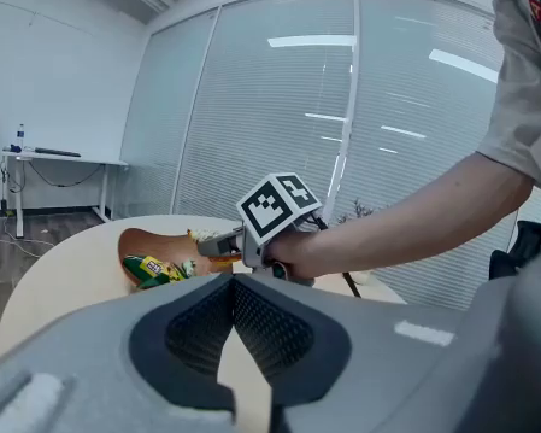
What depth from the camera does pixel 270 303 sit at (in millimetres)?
85

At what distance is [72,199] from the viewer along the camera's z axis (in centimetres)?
127.1

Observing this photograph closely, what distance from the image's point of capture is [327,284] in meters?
0.559

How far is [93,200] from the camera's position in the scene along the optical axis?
1.501 m

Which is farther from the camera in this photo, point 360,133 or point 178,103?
point 178,103

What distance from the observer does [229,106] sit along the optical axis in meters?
1.040

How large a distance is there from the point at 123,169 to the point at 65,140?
0.712m

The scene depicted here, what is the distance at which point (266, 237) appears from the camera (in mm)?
220

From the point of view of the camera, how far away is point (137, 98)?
1.339 m

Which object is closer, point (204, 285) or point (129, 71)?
point (204, 285)

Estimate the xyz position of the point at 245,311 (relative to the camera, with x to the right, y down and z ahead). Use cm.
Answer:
(-1.2, 5.4, 9.8)

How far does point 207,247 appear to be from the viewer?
27.4cm

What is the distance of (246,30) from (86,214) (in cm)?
254.9

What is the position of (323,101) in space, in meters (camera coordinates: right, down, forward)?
(0.310, -0.599, 0.870)

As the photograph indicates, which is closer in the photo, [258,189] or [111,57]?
[258,189]

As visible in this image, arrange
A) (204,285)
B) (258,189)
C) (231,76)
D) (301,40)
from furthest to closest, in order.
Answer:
(231,76), (301,40), (258,189), (204,285)

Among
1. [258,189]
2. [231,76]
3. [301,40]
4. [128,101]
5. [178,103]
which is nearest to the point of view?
[258,189]

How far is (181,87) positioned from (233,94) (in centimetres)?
55.9

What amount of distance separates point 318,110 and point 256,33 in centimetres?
76.4

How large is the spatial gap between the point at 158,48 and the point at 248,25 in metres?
1.136

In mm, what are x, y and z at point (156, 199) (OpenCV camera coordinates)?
(-982, -124, 1368)

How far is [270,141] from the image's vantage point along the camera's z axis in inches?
39.22

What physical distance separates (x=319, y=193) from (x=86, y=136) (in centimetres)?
224.2
